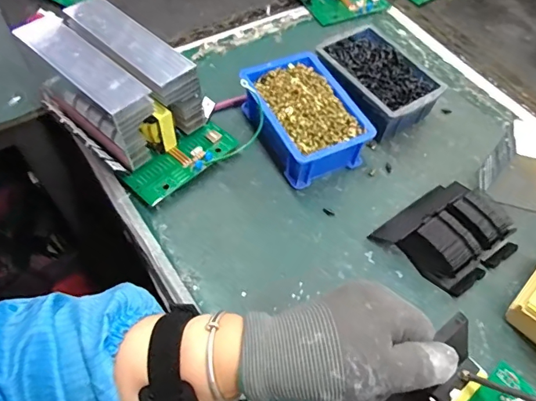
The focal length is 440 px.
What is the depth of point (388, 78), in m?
0.526
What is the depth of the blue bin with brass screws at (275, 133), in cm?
50.9
